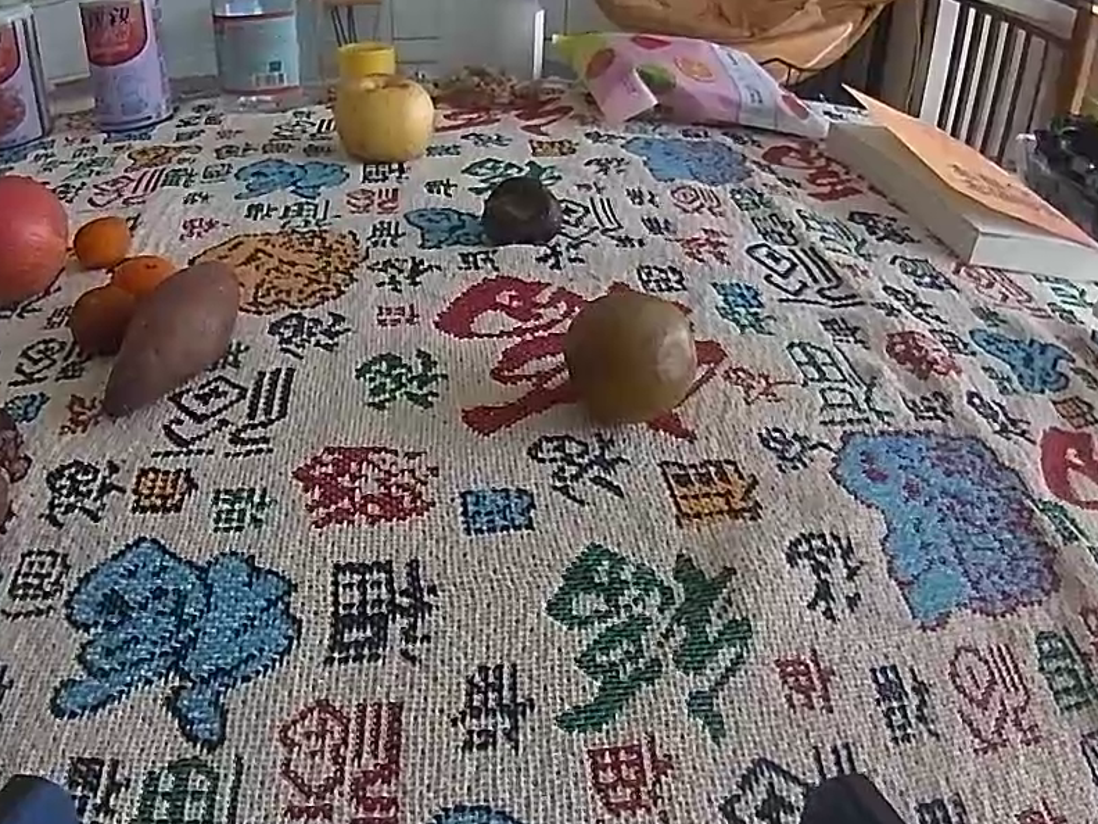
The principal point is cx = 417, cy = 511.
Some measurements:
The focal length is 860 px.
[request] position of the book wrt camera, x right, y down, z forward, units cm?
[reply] 33.4, -20.7, 41.9
